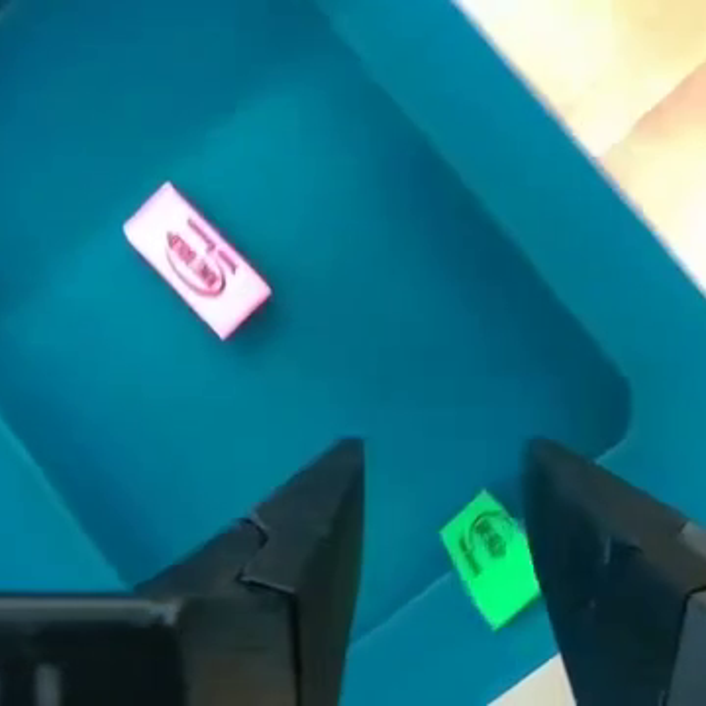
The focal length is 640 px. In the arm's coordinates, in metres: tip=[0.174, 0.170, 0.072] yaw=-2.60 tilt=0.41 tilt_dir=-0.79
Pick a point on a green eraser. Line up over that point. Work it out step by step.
Green eraser: pixel (489, 561)
Going straight down, the gripper lands at: (459, 433)
Offset right in the picture ~ 0.008 m
Offset up in the picture ~ -0.031 m
Picture right, in the arm's axes = (cos(yaw), sin(yaw)) = (cos(-2.60), sin(-2.60)) = (-0.857, -0.516)
Picture up, in the arm's axes = (-sin(yaw), cos(yaw)) = (0.516, -0.857)
Move = offset right * picture right + offset up * picture up = 0.008 * (-0.857, -0.516) + (-0.031) * (0.516, -0.857) = (-0.023, 0.022) m
New position = tip + move = (0.174, 0.170) + (-0.023, 0.022) = (0.151, 0.192) m
Length of the move = sqrt((-0.023)**2 + 0.022**2) = 0.032 m
Already lined up (within 0.02 m)? 0.032 >= 0.02, so no
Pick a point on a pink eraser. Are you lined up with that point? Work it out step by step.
Pink eraser: pixel (199, 259)
Going straight down, the gripper lands at: (459, 433)
Offset right in the picture ~ -0.079 m
Offset up in the picture ~ 0.053 m
Picture right, in the arm's axes = (cos(yaw), sin(yaw)) = (cos(-2.60), sin(-2.60)) = (-0.857, -0.516)
Picture up, in the arm's axes = (-sin(yaw), cos(yaw)) = (0.516, -0.857)
Move = offset right * picture right + offset up * picture up = -0.079 * (-0.857, -0.516) + 0.053 * (0.516, -0.857) = (0.095, -0.005) m
New position = tip + move = (0.174, 0.170) + (0.095, -0.005) = (0.269, 0.165) m
Length of the move = sqrt(0.095**2 + (-0.005)**2) = 0.095 m
Lined up (within 0.02 m)? 0.095 >= 0.02, so no
